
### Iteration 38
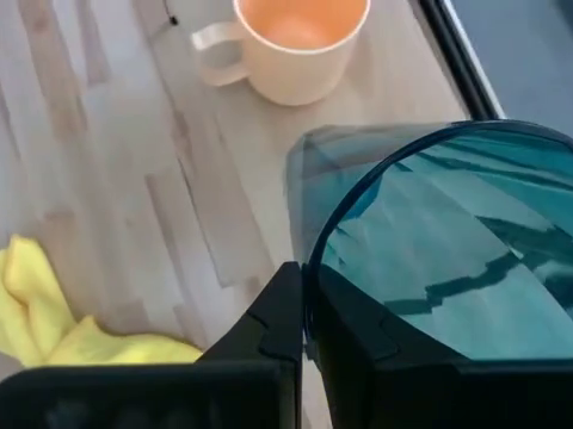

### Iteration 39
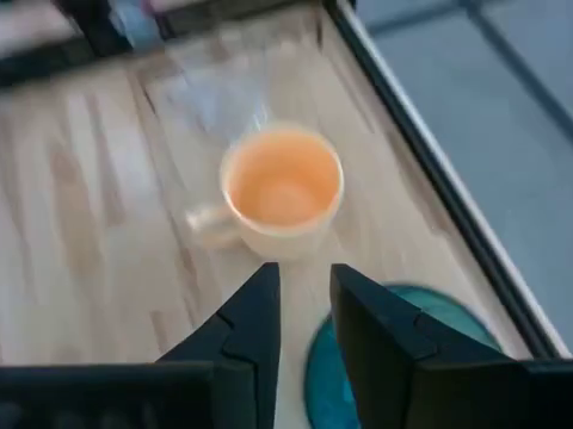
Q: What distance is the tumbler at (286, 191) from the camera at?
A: 37.6 cm
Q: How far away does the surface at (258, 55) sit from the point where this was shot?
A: 62.2 cm
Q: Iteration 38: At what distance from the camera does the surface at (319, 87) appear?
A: 29.5 cm
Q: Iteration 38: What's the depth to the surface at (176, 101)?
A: 46.3 cm
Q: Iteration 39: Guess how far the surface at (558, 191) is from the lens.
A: 147.9 cm
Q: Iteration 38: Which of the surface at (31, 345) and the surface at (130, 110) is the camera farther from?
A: the surface at (130, 110)
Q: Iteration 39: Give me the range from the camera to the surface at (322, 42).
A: 63.2 cm
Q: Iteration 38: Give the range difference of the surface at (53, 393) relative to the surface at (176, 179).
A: -41.1 cm
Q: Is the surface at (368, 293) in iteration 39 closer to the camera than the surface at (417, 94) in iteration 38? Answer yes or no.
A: yes
